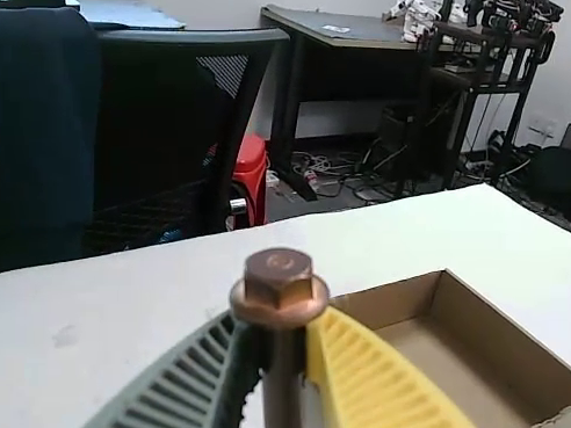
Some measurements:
The z-distance from the camera to the surface at (273, 79) is 247.3 cm.
From the viewpoint of this photo, the surface at (128, 350) is 39.4 cm away.
The distance of the surface at (206, 116) from the surface at (419, 300) is about 42.7 cm.
The surface at (8, 158) appears at a camera distance of 55.8 cm.
Between the surface at (206, 116) and the surface at (332, 33), the one closer to the camera is the surface at (206, 116).
Between the surface at (225, 382) and the surface at (419, 300), the nearer to the camera turns out to be the surface at (225, 382).
From the surface at (128, 350) to the surface at (8, 158) it is 28.5 cm.
